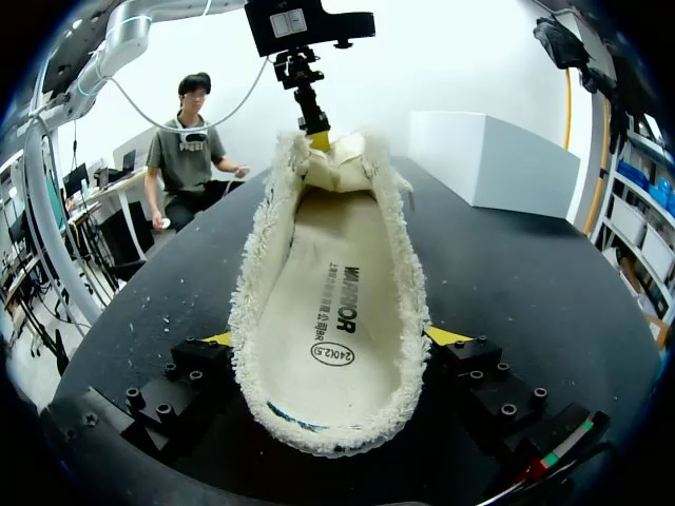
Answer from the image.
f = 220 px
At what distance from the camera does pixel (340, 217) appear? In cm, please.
17.1 centimeters
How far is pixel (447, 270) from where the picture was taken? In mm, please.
169 millimeters
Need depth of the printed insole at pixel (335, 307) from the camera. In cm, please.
10.8 centimeters
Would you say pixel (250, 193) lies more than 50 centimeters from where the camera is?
No
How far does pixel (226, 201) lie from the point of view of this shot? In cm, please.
31.0 centimeters
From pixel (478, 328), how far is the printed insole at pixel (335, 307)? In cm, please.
9.5 centimeters
